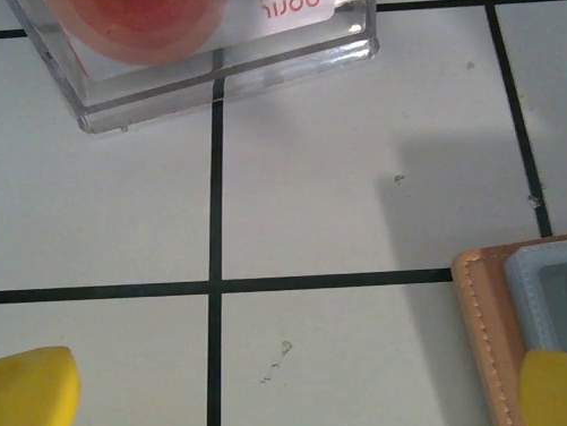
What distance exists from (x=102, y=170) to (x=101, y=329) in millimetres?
51

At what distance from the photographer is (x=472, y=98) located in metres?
0.149

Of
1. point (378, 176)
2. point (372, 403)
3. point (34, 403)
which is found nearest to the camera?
point (34, 403)

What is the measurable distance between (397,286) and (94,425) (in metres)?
0.093

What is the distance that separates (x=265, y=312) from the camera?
13.0 centimetres

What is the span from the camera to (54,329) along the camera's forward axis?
0.132 m

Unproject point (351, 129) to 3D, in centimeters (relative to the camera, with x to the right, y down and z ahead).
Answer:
(2.3, -2.8, 14.8)

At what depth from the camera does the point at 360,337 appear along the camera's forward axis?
0.126m

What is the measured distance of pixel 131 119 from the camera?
6.03 inches

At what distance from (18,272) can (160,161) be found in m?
0.055

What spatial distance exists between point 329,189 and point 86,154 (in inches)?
3.23

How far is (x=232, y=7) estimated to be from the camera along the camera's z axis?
0.148 meters

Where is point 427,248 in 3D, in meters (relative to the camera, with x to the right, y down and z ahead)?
(0.043, 0.011, 0.133)

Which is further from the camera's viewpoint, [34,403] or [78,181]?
[78,181]

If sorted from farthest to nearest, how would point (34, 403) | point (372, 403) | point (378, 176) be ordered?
1. point (378, 176)
2. point (372, 403)
3. point (34, 403)

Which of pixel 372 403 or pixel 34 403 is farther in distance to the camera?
pixel 372 403

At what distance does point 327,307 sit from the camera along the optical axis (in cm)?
12.9

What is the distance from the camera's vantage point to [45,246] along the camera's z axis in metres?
0.141

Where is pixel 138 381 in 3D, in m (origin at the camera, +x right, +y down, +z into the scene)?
(-0.040, 0.047, 0.126)

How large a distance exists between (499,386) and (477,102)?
0.089 m

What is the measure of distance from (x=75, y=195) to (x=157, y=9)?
65 millimetres

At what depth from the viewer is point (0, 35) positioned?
0.557ft
